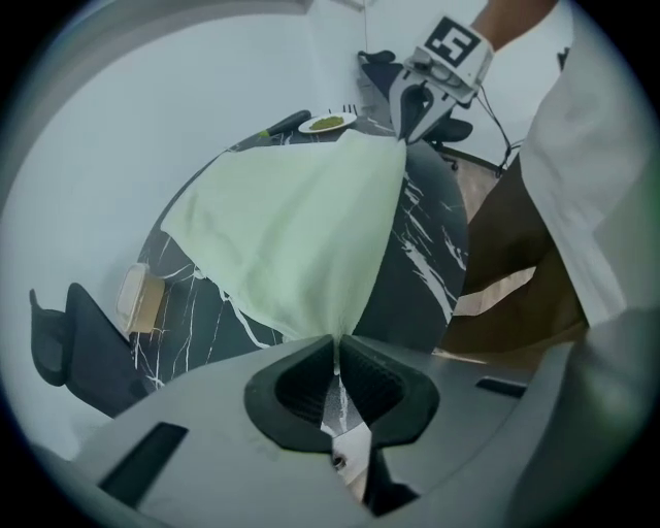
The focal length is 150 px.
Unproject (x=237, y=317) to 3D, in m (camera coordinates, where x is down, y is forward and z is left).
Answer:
(0.058, 0.144, 0.100)

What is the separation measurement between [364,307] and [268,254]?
0.113 metres

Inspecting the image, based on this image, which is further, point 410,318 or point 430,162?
point 430,162

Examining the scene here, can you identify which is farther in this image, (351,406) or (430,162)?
(430,162)

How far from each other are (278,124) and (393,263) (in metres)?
0.497

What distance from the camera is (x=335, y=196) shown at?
179mm

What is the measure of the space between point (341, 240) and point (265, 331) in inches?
4.51

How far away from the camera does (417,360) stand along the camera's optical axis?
0.214 ft

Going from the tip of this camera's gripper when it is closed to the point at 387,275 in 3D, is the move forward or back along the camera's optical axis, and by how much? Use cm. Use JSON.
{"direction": "forward", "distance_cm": 2.7}

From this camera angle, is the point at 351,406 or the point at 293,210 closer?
the point at 351,406

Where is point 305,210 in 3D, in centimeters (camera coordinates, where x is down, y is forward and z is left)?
(-6.2, 17.9, 3.2)

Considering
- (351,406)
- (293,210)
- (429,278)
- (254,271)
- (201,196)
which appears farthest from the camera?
(201,196)

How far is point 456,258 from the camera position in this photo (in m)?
0.129

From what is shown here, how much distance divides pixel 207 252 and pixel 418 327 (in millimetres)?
267

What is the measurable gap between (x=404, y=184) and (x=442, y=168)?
0.270 feet

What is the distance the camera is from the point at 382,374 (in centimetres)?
6.5

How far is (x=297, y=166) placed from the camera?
0.234 metres

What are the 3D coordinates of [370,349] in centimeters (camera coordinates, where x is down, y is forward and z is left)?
(5.1, 8.4, -2.3)

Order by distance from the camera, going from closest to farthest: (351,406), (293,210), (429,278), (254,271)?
(351,406) → (429,278) → (254,271) → (293,210)

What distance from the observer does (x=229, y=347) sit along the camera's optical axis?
13.1cm

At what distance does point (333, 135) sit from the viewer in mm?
290

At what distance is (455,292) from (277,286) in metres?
0.166

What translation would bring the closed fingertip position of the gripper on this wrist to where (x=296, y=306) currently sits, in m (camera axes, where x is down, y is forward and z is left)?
(-0.014, 0.024, 0.040)

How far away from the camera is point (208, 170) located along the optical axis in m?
0.336

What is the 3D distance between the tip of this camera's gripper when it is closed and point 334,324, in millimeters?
15

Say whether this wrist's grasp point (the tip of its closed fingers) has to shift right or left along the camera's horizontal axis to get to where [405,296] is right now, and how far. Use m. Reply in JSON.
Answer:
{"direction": "right", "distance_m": 0.055}

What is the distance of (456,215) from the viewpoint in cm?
14.9
